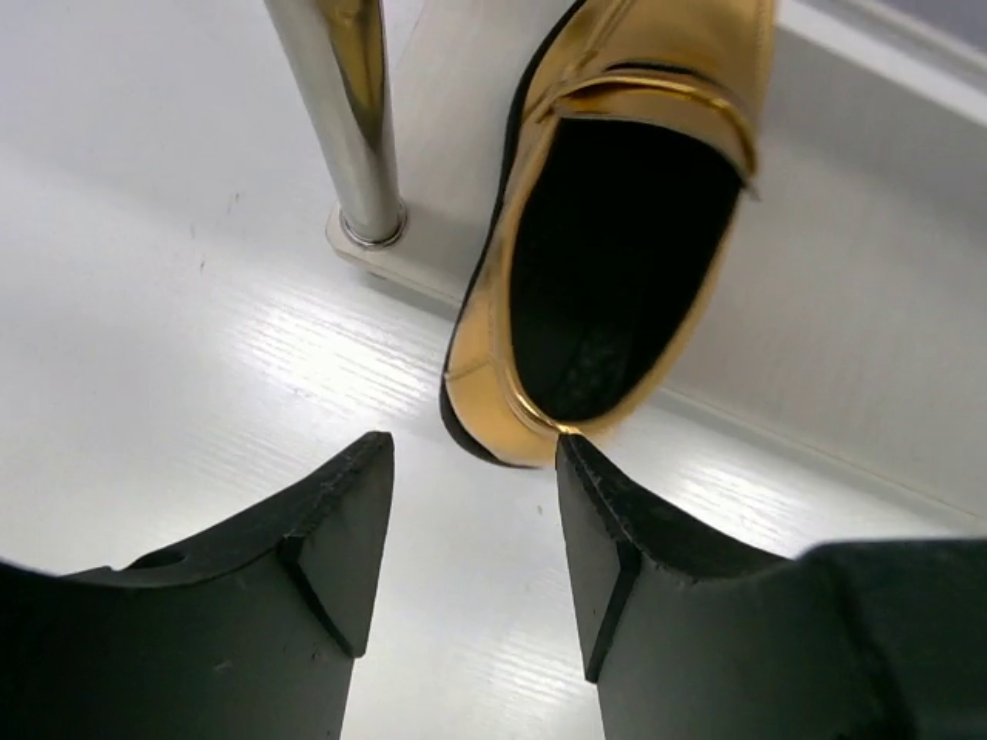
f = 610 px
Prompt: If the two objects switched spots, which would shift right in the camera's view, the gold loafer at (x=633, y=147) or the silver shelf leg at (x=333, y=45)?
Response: The silver shelf leg.

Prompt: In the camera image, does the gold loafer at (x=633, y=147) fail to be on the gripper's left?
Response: Yes.

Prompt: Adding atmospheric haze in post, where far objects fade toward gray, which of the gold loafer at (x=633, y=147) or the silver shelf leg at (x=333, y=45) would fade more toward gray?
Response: The gold loafer.

